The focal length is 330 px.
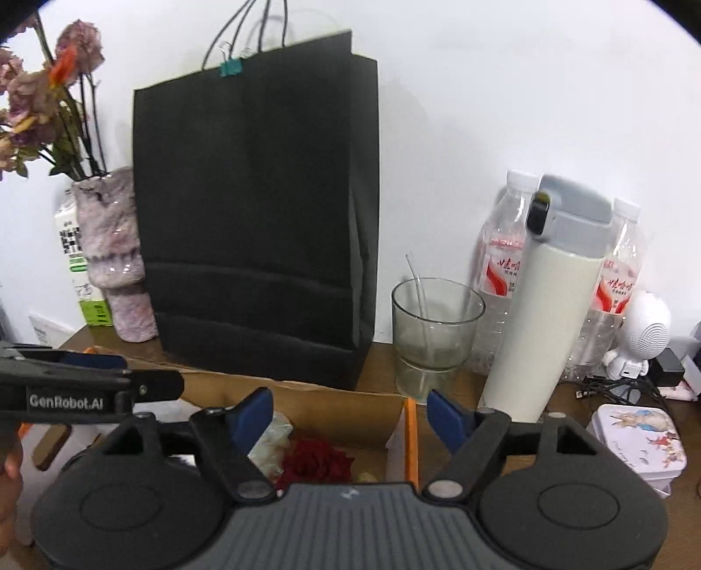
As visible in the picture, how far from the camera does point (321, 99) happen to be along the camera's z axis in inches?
7.54

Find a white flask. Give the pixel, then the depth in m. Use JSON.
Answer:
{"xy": [548, 316], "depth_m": 0.201}

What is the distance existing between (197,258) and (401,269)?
0.718 feet

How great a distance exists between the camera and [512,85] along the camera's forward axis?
23.1cm

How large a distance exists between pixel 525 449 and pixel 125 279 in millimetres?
421

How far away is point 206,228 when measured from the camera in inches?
10.80

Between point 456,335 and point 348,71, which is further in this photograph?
point 456,335

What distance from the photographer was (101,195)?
0.890 feet

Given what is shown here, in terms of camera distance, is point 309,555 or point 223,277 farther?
point 223,277

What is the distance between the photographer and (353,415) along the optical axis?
0.244 metres

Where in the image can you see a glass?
[432,333]

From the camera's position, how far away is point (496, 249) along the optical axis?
287 millimetres

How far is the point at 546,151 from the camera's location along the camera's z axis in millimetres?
255

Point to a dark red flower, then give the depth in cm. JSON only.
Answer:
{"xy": [313, 461], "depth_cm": 22.0}

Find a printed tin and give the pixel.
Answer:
(640, 443)

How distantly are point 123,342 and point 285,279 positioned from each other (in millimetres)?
307

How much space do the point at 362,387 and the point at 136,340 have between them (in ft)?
1.053

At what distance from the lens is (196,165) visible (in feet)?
0.810

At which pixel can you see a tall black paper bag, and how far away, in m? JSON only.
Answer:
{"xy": [254, 219], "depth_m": 0.257}

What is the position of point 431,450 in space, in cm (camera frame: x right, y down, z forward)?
(7.0, 12.0, 26.7)

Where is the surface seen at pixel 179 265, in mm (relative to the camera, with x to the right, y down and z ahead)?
(-180, -52, 303)

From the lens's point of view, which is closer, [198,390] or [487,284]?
[198,390]
